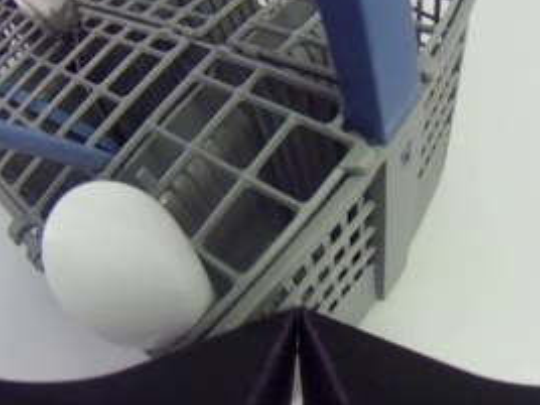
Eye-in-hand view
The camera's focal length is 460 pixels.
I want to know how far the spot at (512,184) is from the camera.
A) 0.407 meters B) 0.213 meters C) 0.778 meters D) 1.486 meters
B
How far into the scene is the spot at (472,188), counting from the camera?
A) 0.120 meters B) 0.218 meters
B
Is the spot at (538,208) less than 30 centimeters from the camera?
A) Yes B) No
A
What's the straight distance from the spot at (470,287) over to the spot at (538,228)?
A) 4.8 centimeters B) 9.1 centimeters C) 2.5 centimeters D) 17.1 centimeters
A
